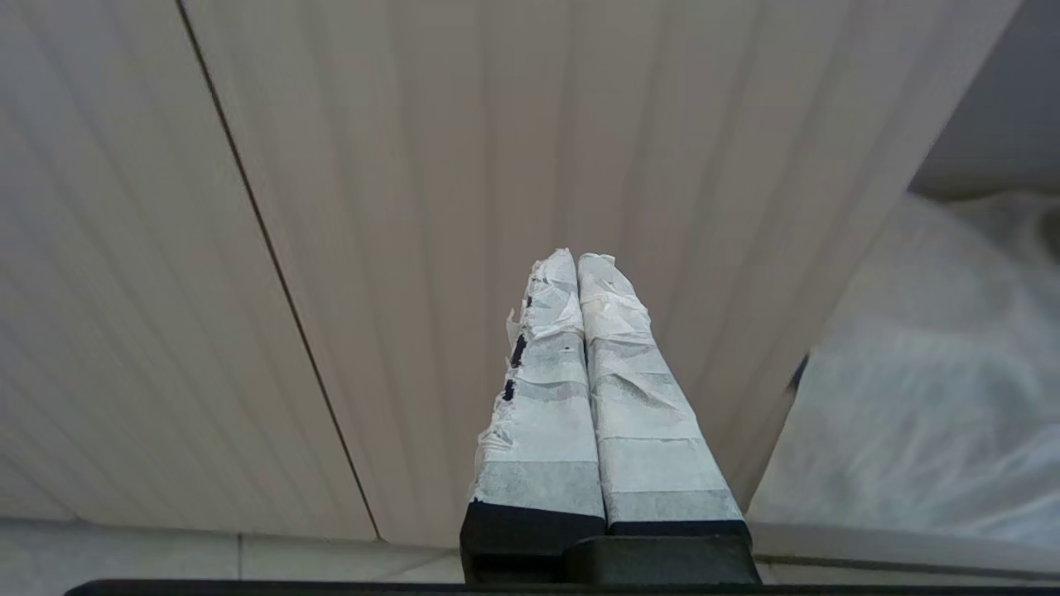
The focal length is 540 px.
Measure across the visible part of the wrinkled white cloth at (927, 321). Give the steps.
Real size ≈ 38.4 cm
Opposite edges: (904, 530), (940, 205)
Size in the image = sqrt((940 - 904)^2 + (530 - 205)^2) = 327 px
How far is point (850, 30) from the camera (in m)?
0.270
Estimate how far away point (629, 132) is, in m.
0.312
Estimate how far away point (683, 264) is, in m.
0.376
